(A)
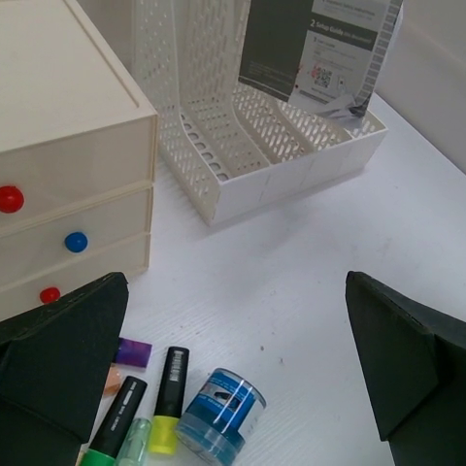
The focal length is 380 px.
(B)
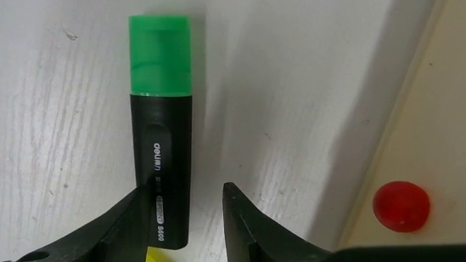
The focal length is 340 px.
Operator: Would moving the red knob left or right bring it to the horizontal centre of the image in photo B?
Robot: left
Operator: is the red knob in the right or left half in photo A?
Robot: left
